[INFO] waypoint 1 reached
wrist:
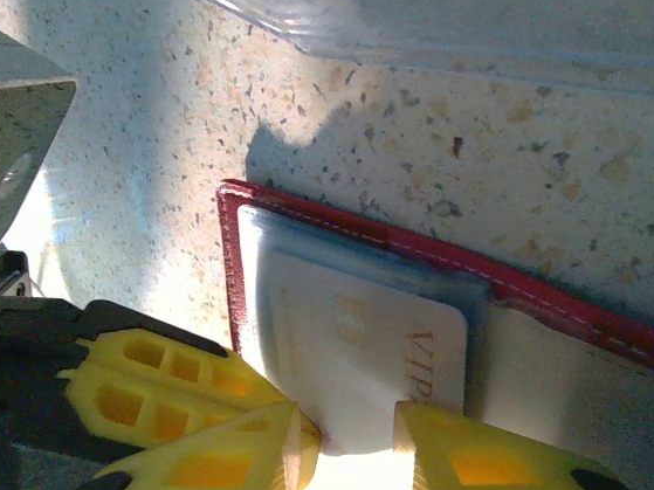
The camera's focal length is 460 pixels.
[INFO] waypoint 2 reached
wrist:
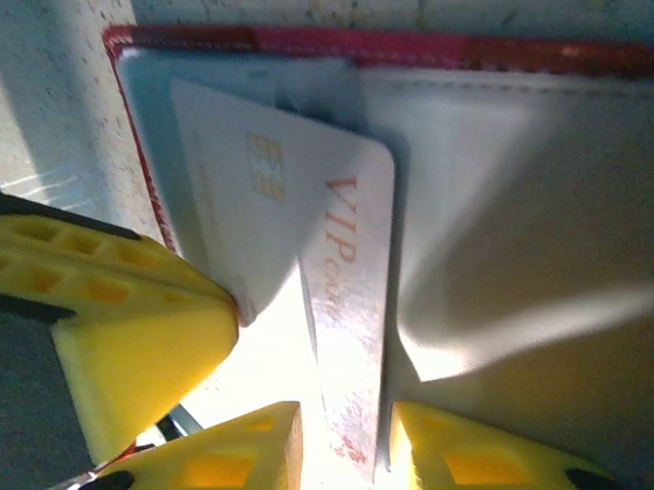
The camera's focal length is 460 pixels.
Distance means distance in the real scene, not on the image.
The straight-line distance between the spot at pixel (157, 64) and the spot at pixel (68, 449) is 3 inches.
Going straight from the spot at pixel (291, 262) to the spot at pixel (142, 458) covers 2 inches.
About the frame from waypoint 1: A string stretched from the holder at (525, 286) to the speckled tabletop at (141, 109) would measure 6 inches.
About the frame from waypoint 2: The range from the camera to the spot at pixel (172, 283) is 4 inches.
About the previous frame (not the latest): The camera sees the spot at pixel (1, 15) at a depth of 10 inches.
